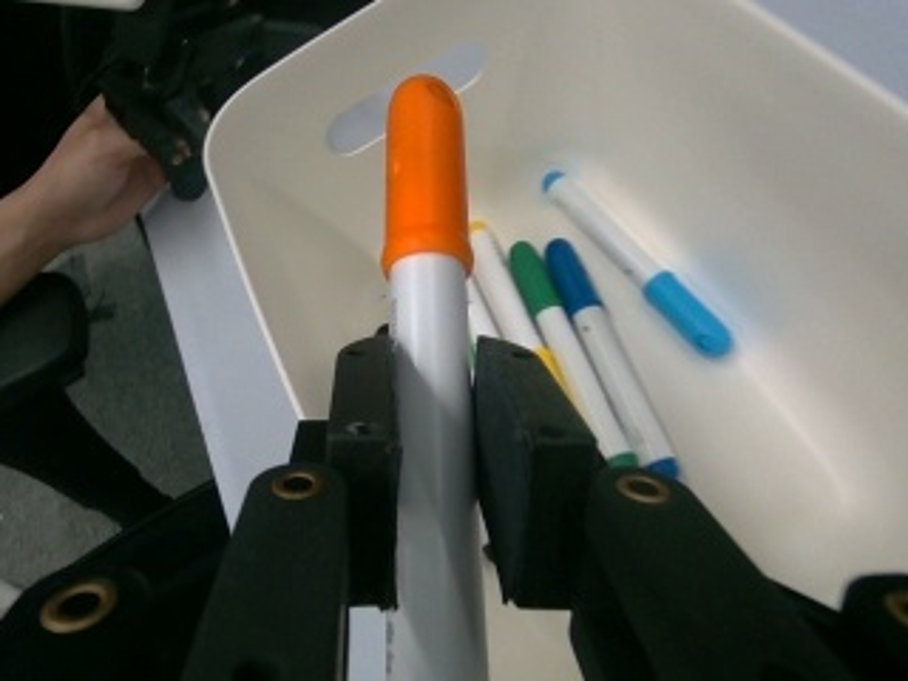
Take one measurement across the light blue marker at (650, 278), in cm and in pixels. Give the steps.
True size ≈ 13.2 cm
Opposite edges: (547, 175), (726, 354)
Size in the image = sqrt((726 - 547)^2 + (354 - 175)^2) = 253 px
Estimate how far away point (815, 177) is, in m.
0.209
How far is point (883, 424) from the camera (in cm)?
23.1
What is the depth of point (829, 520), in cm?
24.6
